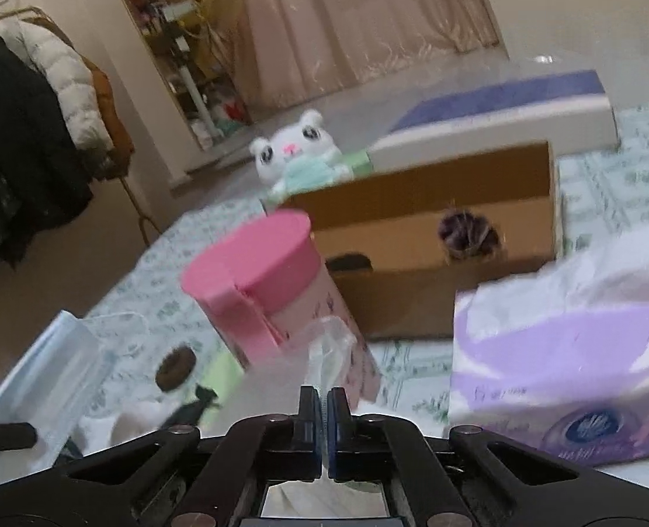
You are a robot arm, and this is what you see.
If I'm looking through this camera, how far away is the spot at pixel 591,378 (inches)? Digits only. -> 6.4
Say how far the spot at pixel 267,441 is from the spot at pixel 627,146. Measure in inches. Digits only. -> 21.9
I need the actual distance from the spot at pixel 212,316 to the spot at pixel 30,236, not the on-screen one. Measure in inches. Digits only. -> 44.7
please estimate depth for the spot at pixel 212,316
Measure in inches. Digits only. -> 9.7
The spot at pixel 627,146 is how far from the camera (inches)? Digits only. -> 17.2
